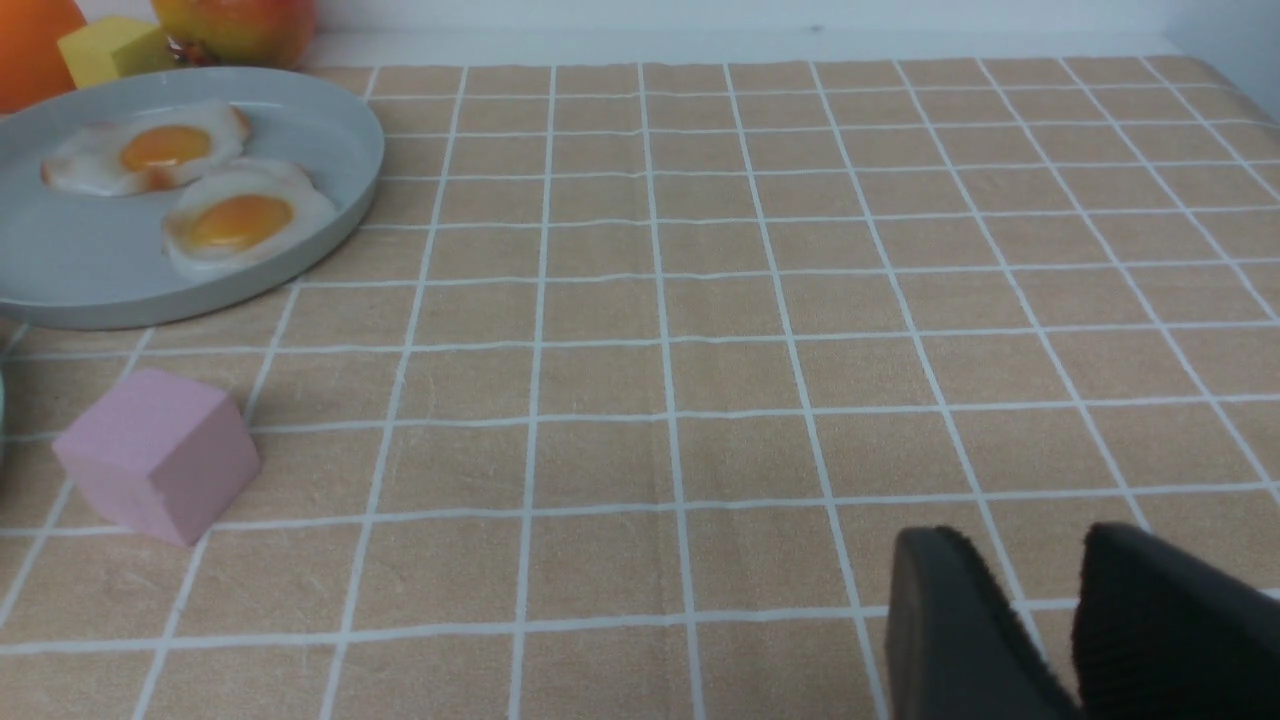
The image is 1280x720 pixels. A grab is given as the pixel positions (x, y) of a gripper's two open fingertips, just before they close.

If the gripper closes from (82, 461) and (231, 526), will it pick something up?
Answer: Yes

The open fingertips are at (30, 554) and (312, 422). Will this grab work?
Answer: Yes

